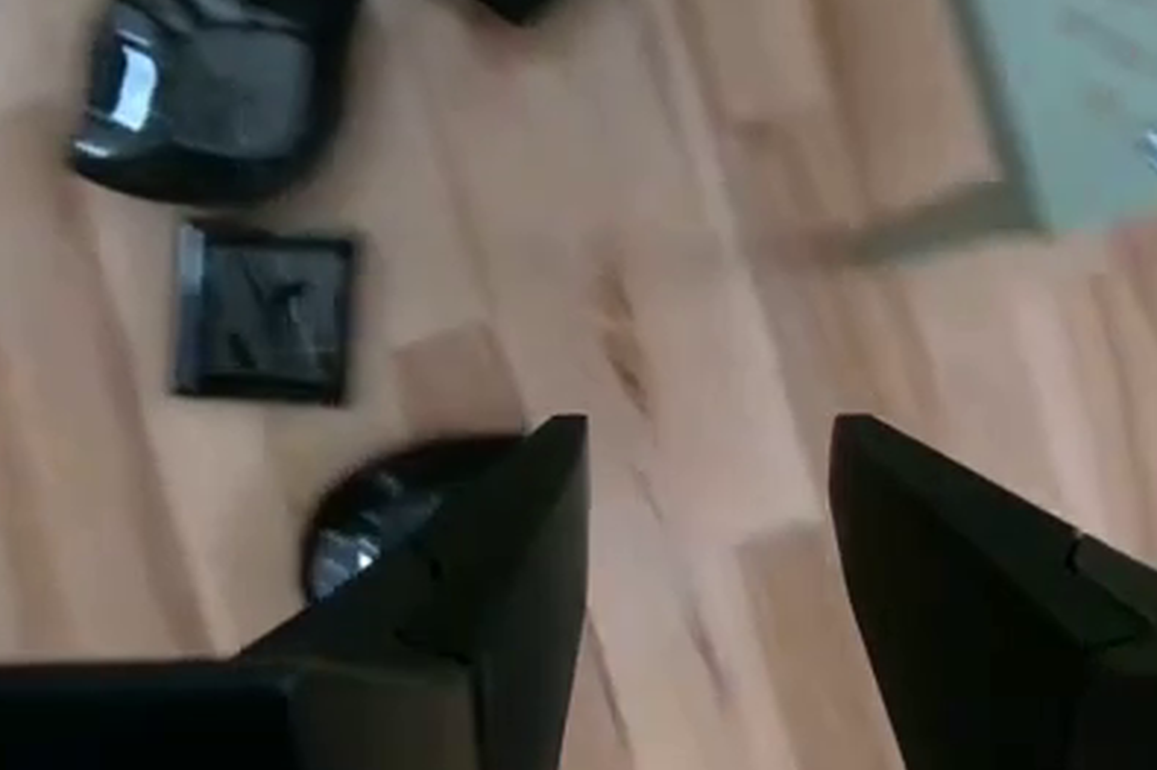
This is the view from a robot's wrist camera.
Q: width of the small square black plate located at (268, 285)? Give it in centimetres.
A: 5.9 centimetres
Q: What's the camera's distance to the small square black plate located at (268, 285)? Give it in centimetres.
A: 32.9 centimetres
